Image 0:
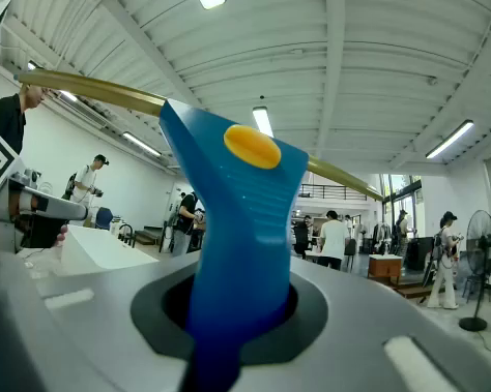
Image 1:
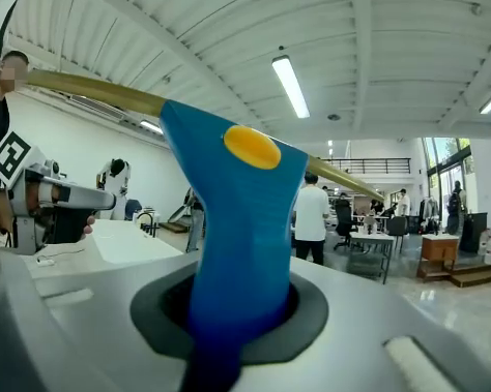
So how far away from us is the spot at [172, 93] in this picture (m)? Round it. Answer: roughly 2.3 m
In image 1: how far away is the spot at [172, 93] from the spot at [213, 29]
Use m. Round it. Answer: roughly 1.5 m
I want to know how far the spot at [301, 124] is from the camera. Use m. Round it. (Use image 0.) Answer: roughly 2.4 m
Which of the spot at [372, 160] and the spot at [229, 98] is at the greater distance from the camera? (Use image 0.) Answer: the spot at [372, 160]
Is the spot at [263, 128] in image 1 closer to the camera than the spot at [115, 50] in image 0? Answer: no
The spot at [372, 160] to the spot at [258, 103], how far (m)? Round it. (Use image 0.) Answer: roughly 3.0 m
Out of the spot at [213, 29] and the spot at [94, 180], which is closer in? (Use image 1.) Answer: the spot at [213, 29]
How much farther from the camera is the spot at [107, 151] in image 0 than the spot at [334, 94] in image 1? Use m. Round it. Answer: 1.4 m
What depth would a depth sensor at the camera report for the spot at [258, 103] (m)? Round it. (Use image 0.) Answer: roughly 2.0 m
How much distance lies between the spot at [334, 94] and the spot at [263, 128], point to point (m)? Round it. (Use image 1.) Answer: roughly 1.7 m
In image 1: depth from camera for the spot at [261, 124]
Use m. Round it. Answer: roughly 3.1 m
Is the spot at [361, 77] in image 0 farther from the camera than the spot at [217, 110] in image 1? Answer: no
